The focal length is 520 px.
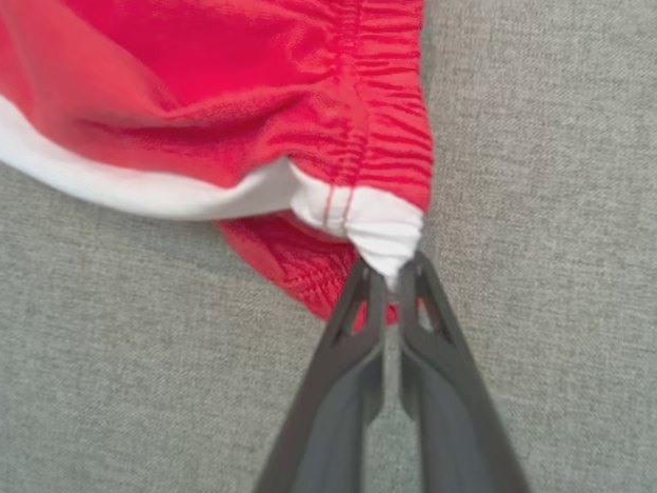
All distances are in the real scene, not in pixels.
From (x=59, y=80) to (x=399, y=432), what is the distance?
0.376ft

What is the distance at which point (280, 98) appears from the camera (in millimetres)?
100

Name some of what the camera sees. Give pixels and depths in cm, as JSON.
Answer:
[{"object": "waistband", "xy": [377, 231], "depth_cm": 9.8}]

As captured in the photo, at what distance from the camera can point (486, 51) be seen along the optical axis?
144 millimetres

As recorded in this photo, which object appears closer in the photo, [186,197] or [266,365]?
[186,197]

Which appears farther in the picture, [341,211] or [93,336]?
[93,336]

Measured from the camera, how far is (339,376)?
74mm

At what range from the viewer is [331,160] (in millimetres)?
98

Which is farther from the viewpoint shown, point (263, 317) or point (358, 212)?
point (263, 317)

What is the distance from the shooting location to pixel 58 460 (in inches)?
6.24

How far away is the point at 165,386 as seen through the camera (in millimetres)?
151

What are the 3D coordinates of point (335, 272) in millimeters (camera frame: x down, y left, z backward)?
(7, -2, -133)

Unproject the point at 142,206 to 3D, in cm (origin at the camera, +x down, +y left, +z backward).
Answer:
(-0.9, 4.1, -11.7)

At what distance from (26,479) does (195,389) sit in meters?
0.061

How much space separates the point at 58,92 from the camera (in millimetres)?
108

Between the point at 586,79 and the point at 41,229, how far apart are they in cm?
16.5

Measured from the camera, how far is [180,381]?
0.151m

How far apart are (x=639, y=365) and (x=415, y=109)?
8.9 centimetres
